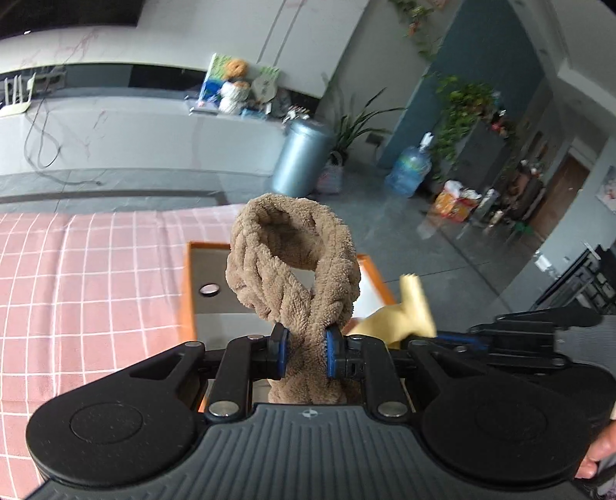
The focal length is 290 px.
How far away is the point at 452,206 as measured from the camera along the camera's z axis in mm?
2317

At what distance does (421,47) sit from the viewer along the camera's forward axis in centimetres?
158.7

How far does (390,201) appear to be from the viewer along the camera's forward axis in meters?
2.057

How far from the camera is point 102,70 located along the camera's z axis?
0.908 meters

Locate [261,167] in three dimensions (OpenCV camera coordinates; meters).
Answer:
(-0.271, -0.503, 1.533)

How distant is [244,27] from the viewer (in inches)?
43.44

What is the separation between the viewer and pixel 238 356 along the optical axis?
0.091 m

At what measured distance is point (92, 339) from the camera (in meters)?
0.234

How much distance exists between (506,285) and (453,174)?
1103mm

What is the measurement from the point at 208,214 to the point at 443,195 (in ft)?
7.932

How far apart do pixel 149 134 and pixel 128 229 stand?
100.9cm

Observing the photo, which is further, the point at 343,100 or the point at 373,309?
the point at 343,100

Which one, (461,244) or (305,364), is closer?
(305,364)

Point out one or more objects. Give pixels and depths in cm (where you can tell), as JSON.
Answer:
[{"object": "pink checked mat", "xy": [89, 277], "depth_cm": 28.4}, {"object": "brown braided plush band", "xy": [292, 265]}]

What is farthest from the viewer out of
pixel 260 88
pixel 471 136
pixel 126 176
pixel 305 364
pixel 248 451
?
pixel 471 136

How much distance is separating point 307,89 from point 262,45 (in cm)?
41.6

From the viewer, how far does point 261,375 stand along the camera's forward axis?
0.339 ft

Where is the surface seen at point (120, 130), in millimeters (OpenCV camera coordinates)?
(-855, -576, 994)
